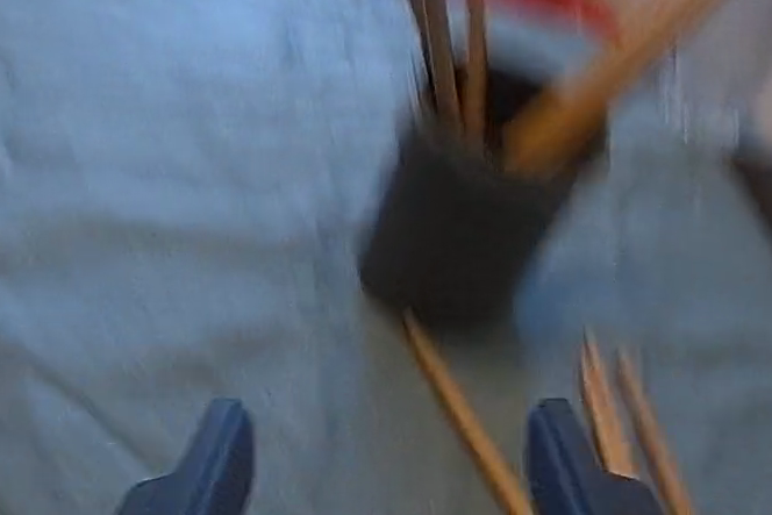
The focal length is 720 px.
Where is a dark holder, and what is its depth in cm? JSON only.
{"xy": [458, 227], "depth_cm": 26.7}
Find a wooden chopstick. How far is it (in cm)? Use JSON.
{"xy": [549, 133], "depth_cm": 28.0}
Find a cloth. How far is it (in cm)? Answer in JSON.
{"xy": [71, 200], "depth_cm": 31.0}
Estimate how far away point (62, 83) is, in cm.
37.4
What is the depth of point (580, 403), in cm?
30.4
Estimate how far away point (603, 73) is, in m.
0.269
